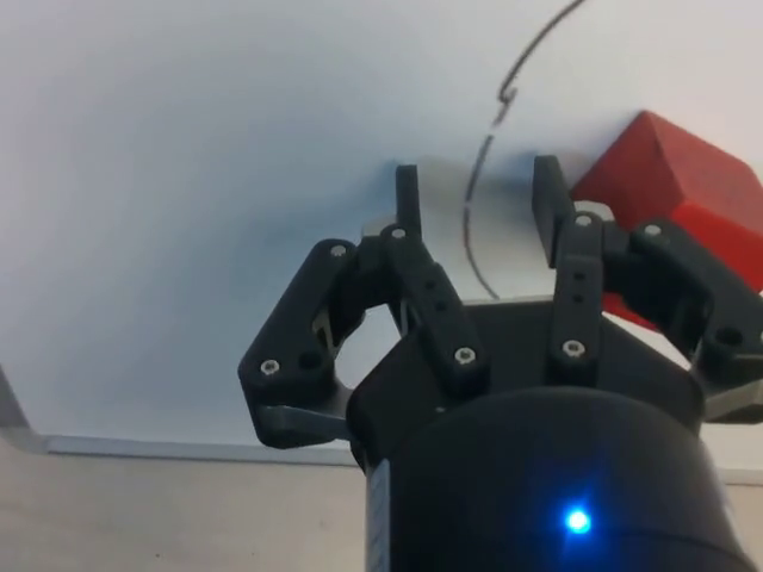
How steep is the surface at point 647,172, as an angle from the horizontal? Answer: 89 deg
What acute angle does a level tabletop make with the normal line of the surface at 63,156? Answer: 90 deg
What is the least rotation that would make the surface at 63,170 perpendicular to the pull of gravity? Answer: 2 deg
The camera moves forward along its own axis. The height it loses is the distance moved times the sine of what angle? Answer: 43 deg
